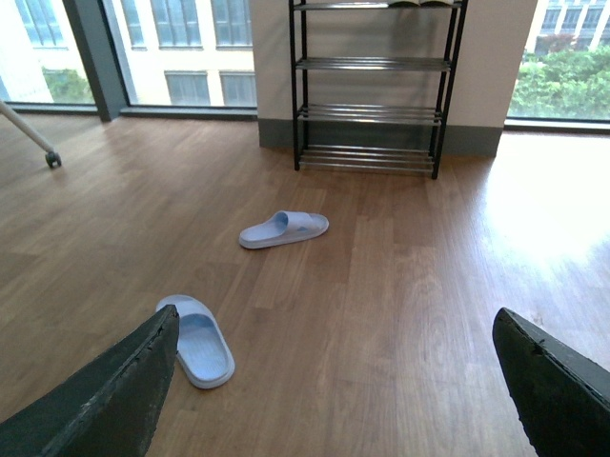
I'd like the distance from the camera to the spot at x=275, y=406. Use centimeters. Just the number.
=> 63.3
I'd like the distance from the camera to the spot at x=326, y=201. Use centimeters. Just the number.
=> 121.1
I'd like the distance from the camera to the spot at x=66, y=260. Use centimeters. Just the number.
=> 98.2
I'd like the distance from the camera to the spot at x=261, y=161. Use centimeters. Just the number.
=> 149.0
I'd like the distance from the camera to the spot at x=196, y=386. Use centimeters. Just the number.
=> 63.9
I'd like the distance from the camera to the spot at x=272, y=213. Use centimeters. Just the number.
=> 115.7
